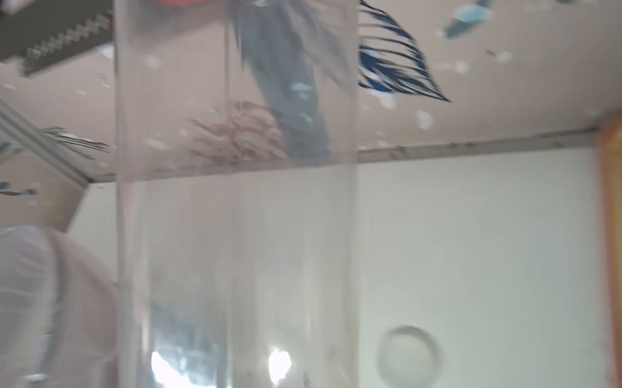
Q: Need to know how much deeper point (485, 31) is than point (243, 113).
A: 33.9 centimeters
Q: Give the range difference of point (417, 158) relative to point (534, 342).
A: 15.9 centimeters
Q: How far away does point (524, 331) sit from the point where this was shot?
A: 37.5 centimeters
Q: If I'm looking through this camera, how far away is point (18, 119)?
A: 64.5 centimeters
Q: Tell me the distance from the viewpoint to point (439, 373).
A: 37.5 centimeters
Q: how far apart point (485, 31) and point (417, 158)
A: 16.1 centimeters
